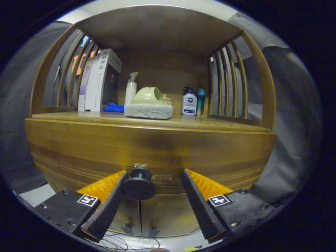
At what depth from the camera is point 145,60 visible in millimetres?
435

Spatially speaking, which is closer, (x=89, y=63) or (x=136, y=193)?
(x=136, y=193)

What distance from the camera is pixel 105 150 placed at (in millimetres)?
128

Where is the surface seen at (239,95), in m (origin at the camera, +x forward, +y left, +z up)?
(0.296, -0.236, 0.114)

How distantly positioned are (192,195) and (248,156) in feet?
0.479

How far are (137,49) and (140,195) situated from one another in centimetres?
62.2

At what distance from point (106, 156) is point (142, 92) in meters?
0.121

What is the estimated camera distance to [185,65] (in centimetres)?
45.9

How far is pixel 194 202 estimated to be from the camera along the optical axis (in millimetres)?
81

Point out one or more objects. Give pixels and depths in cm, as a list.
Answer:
- sponge [148,111]: 15.2 cm
- green dish [148,95]: 16.5 cm
- blue cloth [113,107]: 31.2 cm

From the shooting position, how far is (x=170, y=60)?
0.448 metres

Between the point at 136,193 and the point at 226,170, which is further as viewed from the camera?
the point at 226,170

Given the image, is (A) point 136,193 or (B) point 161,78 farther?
(B) point 161,78

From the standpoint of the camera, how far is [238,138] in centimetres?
15.0

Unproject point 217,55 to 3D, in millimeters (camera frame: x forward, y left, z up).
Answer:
(360, -229, 350)

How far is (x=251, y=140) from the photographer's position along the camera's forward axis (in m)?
0.156

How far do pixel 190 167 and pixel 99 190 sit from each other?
121 millimetres

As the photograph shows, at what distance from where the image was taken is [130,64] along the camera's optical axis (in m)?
0.431
